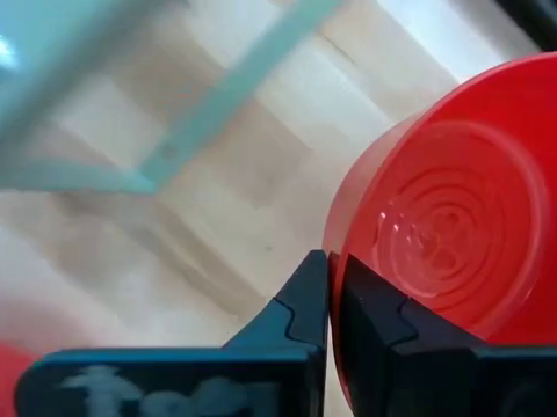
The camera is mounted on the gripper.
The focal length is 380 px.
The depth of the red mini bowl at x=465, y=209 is 134 millimeters.
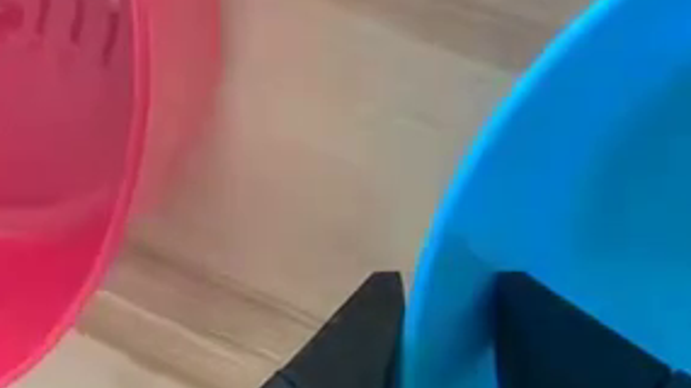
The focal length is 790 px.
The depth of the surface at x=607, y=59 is 99 millimeters.
